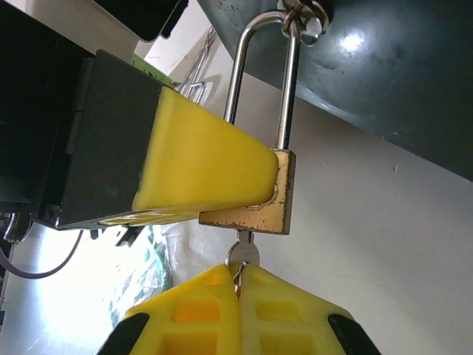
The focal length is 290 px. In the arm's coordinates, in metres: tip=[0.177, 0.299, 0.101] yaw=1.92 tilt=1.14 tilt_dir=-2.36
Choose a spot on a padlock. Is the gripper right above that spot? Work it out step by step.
Padlock: at (278, 215)
Where the gripper would land: (353, 304)
Gap right in the picture ≈ 0.021 m (as if seen from straight overhead; perspective puts the point's pixel left of the landing spot)
Gap up in the picture ≈ 0.016 m
Picture right, in the arm's axes = (cos(yaw), sin(yaw)) = (cos(1.92), sin(1.92)) = (-0.342, 0.940)
Picture up, in the arm's axes = (-sin(yaw), cos(yaw)) = (-0.940, -0.342)
Move = gap right * picture right + gap up * picture up = 0.021 * (-0.342, 0.940) + 0.016 * (-0.940, -0.342) = (-0.022, 0.014) m
New position = tip + move = (0.177, 0.299) + (-0.022, 0.014) = (0.155, 0.313) m
Distance to move = sqrt((-0.022)^2 + 0.014^2) = 0.026 m
Lined up (within 0.02 m)? 0.026 >= 0.02, so no
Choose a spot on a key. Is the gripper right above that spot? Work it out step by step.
Key: at (242, 254)
Where the gripper would land: (353, 304)
Gap right in the picture ≈ 0.006 m (as if seen from straight overhead; perspective puts the point's pixel left of the landing spot)
Gap up in the picture ≈ 0.007 m
Picture right, in the arm's axes = (cos(yaw), sin(yaw)) = (cos(1.92), sin(1.92)) = (-0.342, 0.940)
Picture up, in the arm's axes = (-sin(yaw), cos(yaw)) = (-0.940, -0.342)
Move = gap right * picture right + gap up * picture up = 0.006 * (-0.342, 0.940) + 0.007 * (-0.940, -0.342) = (-0.009, 0.003) m
New position = tip + move = (0.177, 0.299) + (-0.009, 0.003) = (0.168, 0.302) m
Distance to move = sqrt((-0.009)^2 + 0.003^2) = 0.009 m
Lined up (within 0.02 m)? 0.009 < 0.02, so yes
